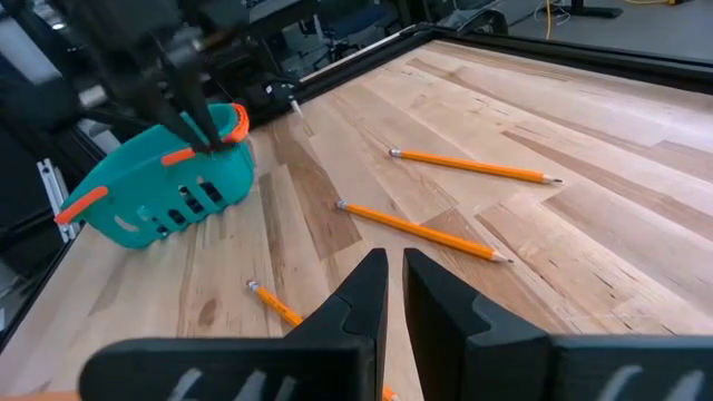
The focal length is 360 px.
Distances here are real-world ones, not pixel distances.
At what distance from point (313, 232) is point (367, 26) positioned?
3.374 metres

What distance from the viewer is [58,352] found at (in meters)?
0.357

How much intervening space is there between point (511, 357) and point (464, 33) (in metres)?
0.695

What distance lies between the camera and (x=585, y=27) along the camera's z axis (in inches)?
117.98

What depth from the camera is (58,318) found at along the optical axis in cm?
40.8

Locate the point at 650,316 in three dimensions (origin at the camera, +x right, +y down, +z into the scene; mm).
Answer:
(157, 62, 194)

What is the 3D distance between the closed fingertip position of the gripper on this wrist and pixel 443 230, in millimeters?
201

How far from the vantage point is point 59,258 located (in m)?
0.549

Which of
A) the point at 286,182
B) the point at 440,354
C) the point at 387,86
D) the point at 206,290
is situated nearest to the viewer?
the point at 440,354

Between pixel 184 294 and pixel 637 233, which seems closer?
pixel 637 233

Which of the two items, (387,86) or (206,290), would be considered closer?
(206,290)

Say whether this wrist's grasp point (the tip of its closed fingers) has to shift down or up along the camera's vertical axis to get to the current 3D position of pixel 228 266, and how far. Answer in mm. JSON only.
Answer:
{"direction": "down", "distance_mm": 48}

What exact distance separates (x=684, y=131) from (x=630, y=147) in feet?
0.132

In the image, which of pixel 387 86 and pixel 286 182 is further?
pixel 387 86

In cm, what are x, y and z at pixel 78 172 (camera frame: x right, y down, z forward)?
(-52.0, -5.6, 65.6)

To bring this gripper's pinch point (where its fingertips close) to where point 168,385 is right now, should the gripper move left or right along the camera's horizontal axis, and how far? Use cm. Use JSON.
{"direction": "left", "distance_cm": 3.0}

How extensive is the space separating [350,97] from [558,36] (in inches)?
124.74

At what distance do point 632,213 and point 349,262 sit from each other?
0.214 metres

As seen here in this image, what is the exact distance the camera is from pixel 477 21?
0.630m

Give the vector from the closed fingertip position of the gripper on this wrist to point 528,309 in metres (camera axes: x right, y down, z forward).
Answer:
(0.093, 0.048, 0.113)

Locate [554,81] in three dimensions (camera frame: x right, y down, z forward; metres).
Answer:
(0.230, -0.143, 0.426)

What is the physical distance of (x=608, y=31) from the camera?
2763 mm

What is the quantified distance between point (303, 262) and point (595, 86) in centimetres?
36.1

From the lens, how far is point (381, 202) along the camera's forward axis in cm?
36.5

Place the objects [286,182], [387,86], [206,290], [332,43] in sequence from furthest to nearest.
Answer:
[332,43] > [387,86] > [286,182] > [206,290]

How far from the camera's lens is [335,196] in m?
0.403

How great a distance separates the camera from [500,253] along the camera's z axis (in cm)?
26.3
